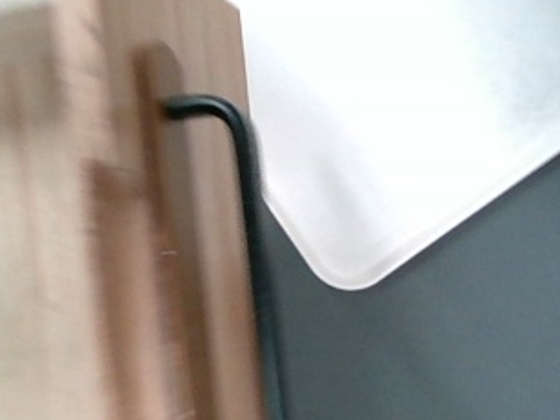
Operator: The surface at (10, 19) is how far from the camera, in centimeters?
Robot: Its depth is about 25.3 cm.
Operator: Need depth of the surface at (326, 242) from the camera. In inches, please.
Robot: Estimated at 20.2 in.
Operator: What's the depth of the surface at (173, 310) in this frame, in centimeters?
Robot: Its depth is about 20.6 cm.
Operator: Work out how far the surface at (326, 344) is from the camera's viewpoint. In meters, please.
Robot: Estimated at 0.513 m.
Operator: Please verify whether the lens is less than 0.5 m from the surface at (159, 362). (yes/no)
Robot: Yes
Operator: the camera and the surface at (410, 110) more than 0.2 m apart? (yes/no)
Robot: Yes
